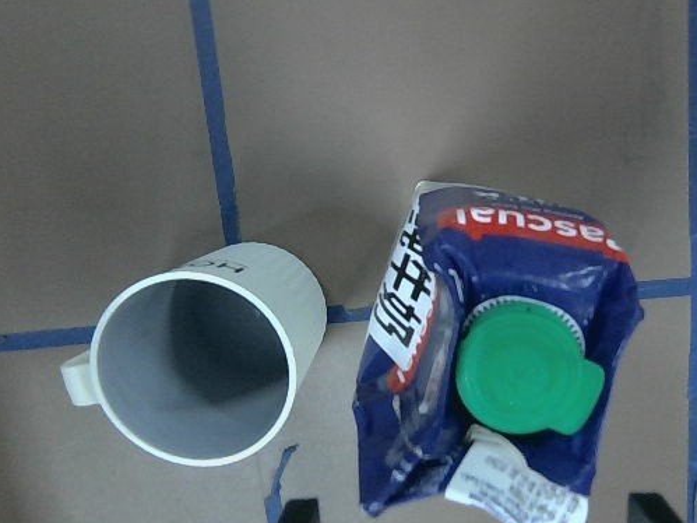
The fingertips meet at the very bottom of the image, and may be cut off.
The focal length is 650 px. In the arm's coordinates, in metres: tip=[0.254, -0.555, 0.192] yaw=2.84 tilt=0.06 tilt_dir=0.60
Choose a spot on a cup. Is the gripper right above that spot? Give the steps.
Cup: at (197, 358)
Where the gripper would land: (458, 337)
Offset right in the image: about -0.141 m
Offset up in the image: about -0.006 m
Image right, in the arm's axes = (cos(yaw), sin(yaw)) = (cos(2.84), sin(2.84)) = (-0.955, 0.297)
Image up, in the arm's axes = (-sin(yaw), cos(yaw)) = (-0.297, -0.955)
Move = offset right * image right + offset up * image up = -0.141 * (-0.955, 0.297) + (-0.006) * (-0.297, -0.955) = (0.136, -0.036) m
New position = tip + move = (0.254, -0.555) + (0.136, -0.036) = (0.390, -0.591) m
Length of the move = sqrt(0.136^2 + (-0.036)^2) = 0.141 m
Lined up (within 0.02 m)? 0.141 >= 0.02, so no
